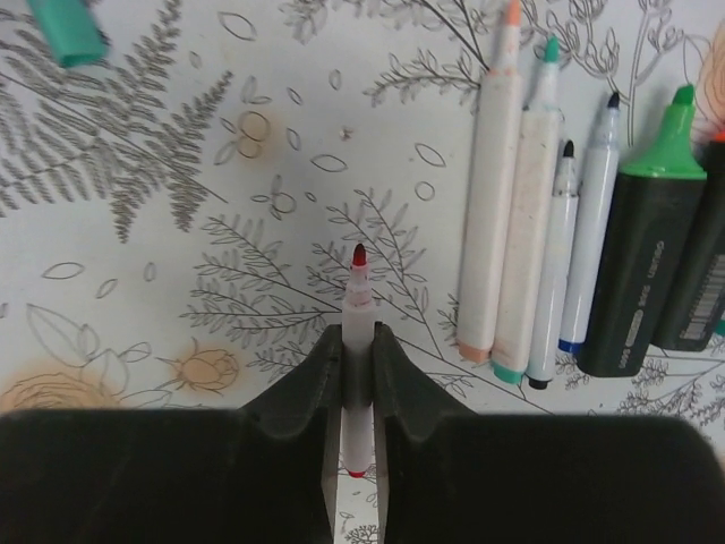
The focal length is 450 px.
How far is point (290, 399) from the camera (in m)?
0.084
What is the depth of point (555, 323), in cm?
15.4
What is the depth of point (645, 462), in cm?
3.2
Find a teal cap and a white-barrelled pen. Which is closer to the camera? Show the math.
Teal cap: at (66, 23), depth ≈ 11.0 cm
White-barrelled pen: at (603, 152), depth ≈ 14.0 cm
Compare the depths: 11.0 < 14.0
Answer: teal cap
